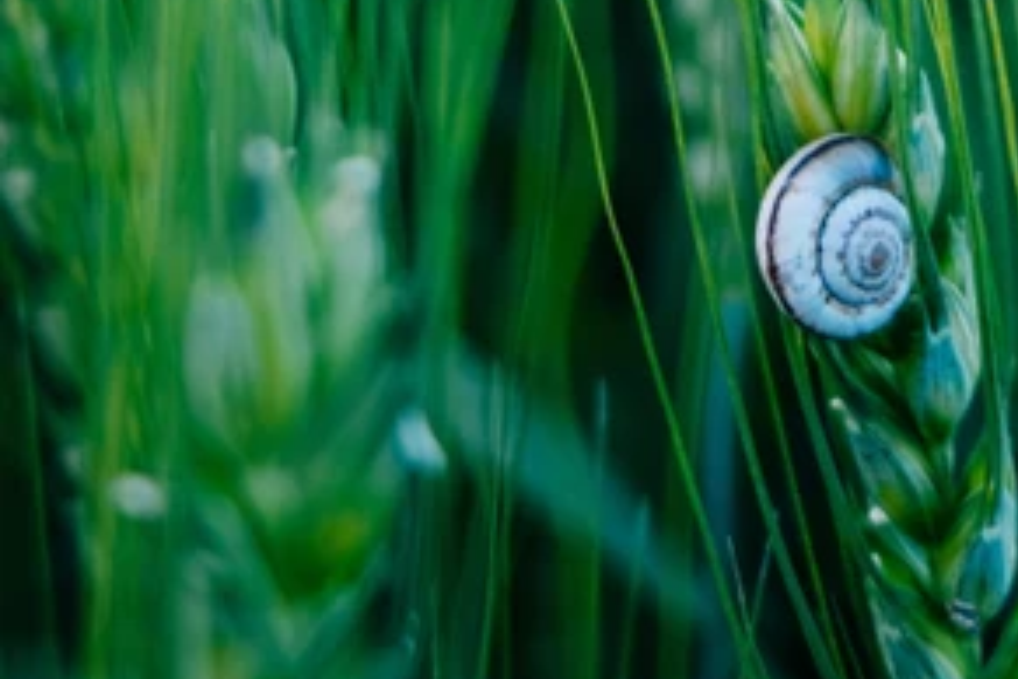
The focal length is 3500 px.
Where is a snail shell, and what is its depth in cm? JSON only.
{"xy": [837, 236], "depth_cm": 23.2}
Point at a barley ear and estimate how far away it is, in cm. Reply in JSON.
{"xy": [292, 565], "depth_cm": 22.4}
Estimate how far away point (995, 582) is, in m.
0.252
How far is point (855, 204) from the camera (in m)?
0.234
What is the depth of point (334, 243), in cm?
22.6
